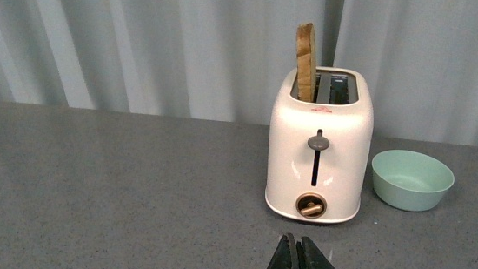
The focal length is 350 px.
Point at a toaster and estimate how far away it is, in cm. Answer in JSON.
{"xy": [319, 143], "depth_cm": 37.4}
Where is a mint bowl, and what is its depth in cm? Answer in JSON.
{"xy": [412, 180], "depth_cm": 58.0}
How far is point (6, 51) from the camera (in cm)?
74.3
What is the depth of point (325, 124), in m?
0.392
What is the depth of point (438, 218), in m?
0.499
